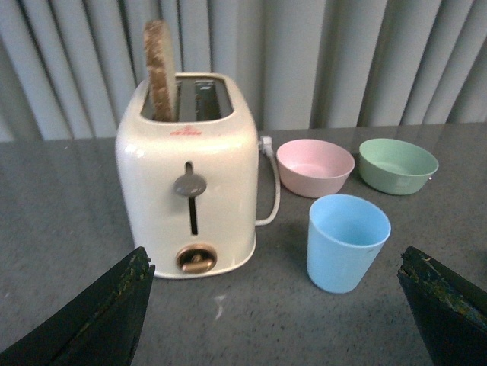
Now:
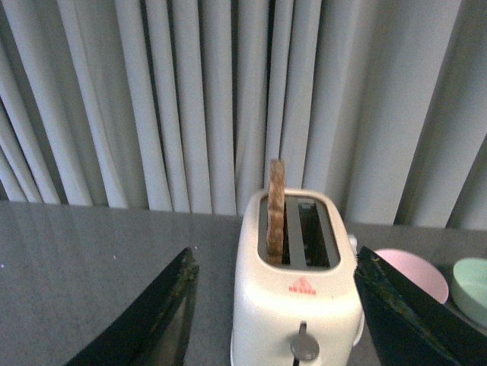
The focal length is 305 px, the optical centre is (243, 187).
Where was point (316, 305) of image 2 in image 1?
[202, 143]
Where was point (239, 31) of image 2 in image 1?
out of view
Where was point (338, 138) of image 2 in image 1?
[242, 34]
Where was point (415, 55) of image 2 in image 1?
out of view
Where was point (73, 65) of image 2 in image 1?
out of view
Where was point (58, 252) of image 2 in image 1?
out of view
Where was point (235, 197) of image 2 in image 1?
hidden
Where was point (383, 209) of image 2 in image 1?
[297, 112]
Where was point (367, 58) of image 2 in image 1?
out of view
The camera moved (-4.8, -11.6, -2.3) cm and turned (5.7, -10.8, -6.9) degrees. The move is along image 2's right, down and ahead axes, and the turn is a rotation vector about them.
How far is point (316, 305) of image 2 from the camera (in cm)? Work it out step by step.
Match in image 1: (202, 143)
Lens distortion: small
Corrected for the turn = (202, 143) rotated by (-5.7, 10.8, 6.9) degrees = (263, 173)
Disparity in y = 173 − 305 = -132 px
Pixels from centre = 173 − 187 = -14 px
Depth = (focal length × move down − pixels from centre × move ahead) / disparity = (305 × (-11.6) − (-14) × (-2.3)) / (-132) = (-3538 − 32.2) / (-132) = -3570.2 / (-132) = 27.0 cm
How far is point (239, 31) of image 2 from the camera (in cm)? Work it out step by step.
Match in image 1: out of view, so can't triangulate
Estimated depth ≈ 47.0 cm
